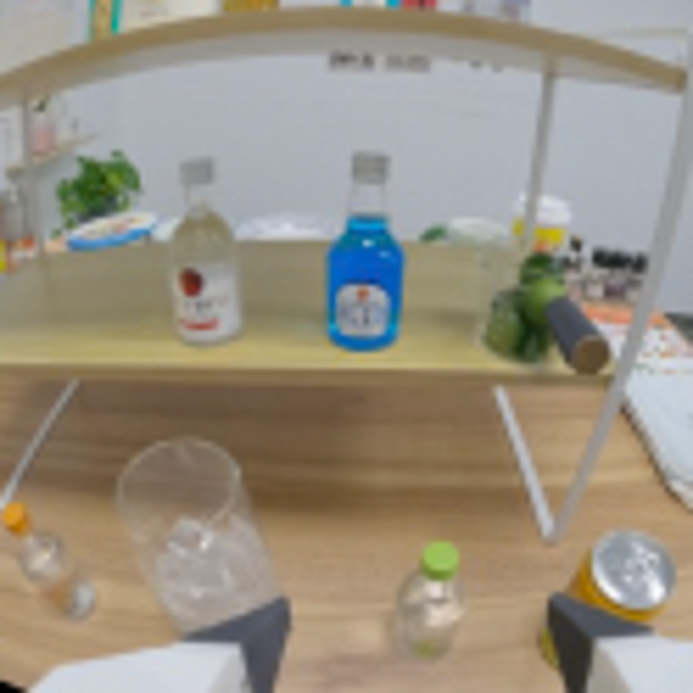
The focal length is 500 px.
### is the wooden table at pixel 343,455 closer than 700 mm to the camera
yes

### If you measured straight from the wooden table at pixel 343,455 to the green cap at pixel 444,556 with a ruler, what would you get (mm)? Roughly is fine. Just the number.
206

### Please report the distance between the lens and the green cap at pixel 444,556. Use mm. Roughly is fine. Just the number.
214

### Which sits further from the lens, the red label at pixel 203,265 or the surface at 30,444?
surface at 30,444

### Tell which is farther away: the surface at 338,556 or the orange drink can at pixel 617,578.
surface at 338,556

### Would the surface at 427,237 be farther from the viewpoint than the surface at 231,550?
yes

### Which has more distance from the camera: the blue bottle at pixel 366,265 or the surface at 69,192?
surface at 69,192

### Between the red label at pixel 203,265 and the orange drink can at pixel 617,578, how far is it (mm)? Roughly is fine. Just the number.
261

